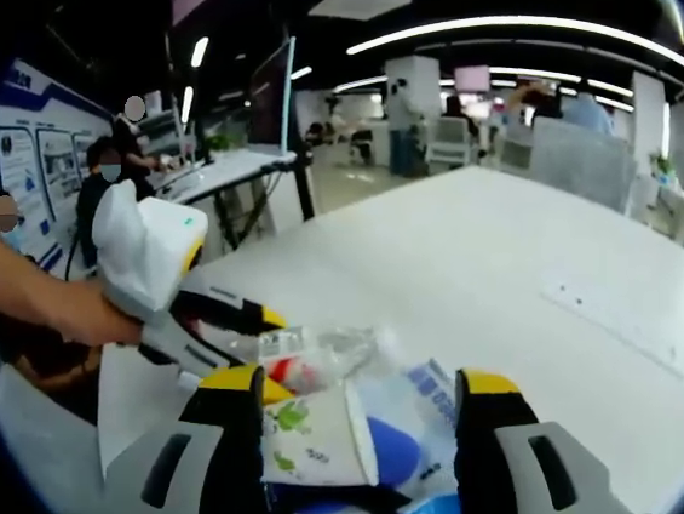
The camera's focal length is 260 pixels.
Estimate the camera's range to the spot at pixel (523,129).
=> 1.436 m.
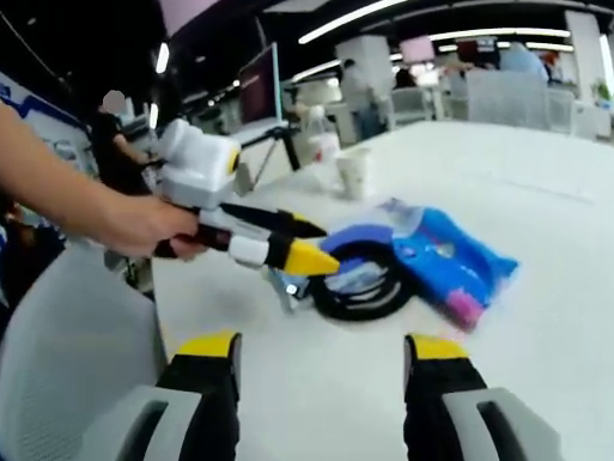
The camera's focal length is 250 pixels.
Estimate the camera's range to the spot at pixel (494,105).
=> 0.863 m.
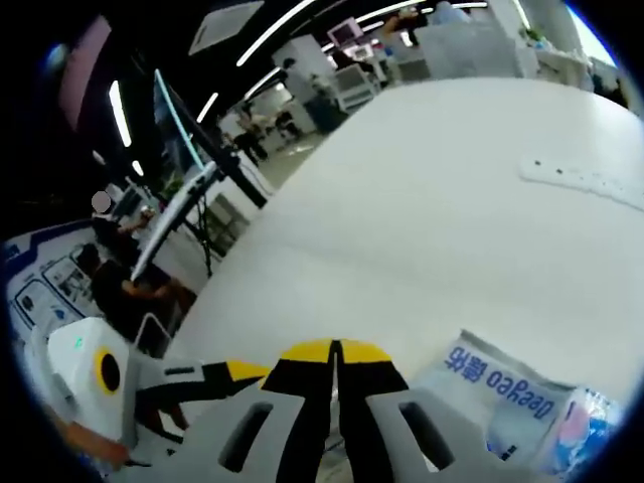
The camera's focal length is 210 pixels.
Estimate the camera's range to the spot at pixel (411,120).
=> 0.373 m.
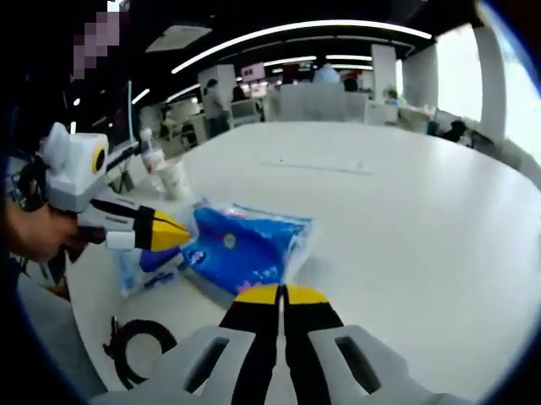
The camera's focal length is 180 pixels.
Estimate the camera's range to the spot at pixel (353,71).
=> 4.064 m.
